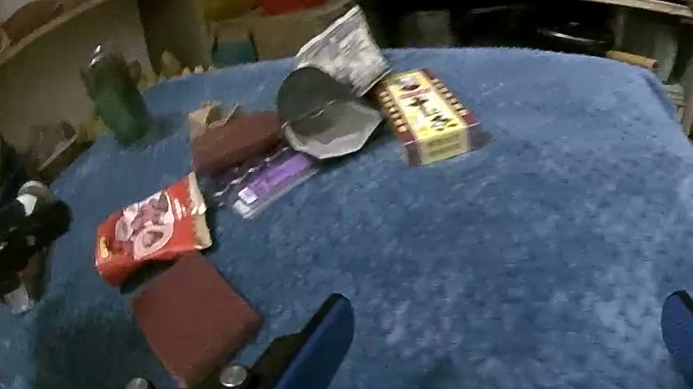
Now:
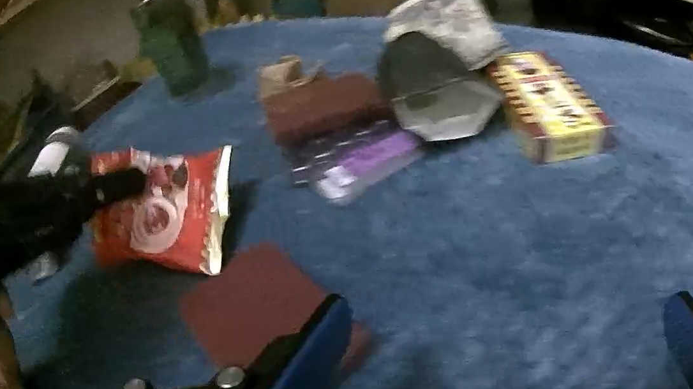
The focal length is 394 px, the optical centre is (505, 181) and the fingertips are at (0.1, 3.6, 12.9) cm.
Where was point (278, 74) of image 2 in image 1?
[203, 117]
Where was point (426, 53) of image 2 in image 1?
[315, 84]
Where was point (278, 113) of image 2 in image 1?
[201, 151]
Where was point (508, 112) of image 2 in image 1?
[390, 125]
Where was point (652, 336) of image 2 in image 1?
[498, 303]
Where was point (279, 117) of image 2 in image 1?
[201, 154]
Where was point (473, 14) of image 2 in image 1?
[362, 44]
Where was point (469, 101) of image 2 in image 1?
[357, 121]
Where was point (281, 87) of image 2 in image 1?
[204, 128]
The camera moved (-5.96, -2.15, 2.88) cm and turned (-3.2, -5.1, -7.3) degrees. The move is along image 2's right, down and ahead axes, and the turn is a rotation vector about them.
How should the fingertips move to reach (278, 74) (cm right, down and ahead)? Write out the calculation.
Match in image 1: (203, 117)
Lens distortion: too large to triangulate
Estimated depth ≈ 25.8 cm
Right of the camera ≈ -17.4 cm
Down from the camera ≈ -8.2 cm
Offset = (right, down, depth) − fingertips = (-17.4, -8.2, 25.8) − (0.1, 3.6, 12.9) = (-17.5, -11.8, 12.9) cm
Between the fingers? no
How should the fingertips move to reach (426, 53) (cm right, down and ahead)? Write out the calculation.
Match in image 1: (315, 84)
Lens distortion: too large to triangulate
Estimated depth ≈ 24.3 cm
Right of the camera ≈ -5.1 cm
Down from the camera ≈ -8.3 cm
Offset = (right, down, depth) − fingertips = (-5.1, -8.3, 24.3) − (0.1, 3.6, 12.9) = (-5.2, -11.9, 11.4) cm
Between the fingers? no
